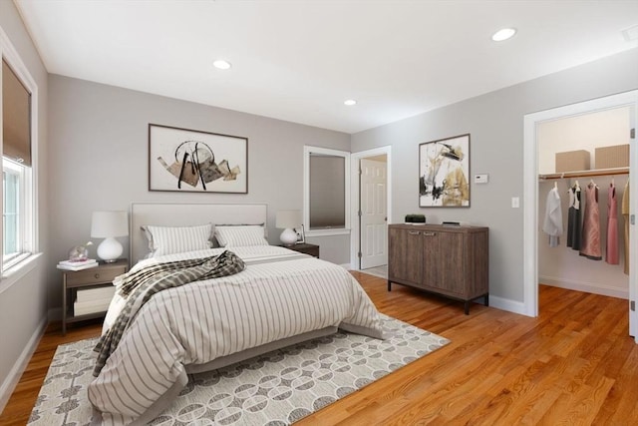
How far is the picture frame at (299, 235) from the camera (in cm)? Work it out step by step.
Edges: (300, 224), (303, 243)
Actual span: about 29.2 cm
Span in pixels = sqrt((303 - 300)^2 + (243 - 224)^2) = 19 px
Focal length: about 300 px
Depth = focal length * actual span / span in pixels = 300 * 29.2 / 19 = 461.1 cm
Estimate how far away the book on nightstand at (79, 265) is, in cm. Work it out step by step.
Edges: (56, 266), (98, 264)
Actual span: about 38.6 cm
Span in pixels = sqrt((98 - 56)^2 + (266 - 264)^2) = 42 px
Depth = focal length * actual span / span in pixels = 300 * 38.6 / 42 = 275.7 cm
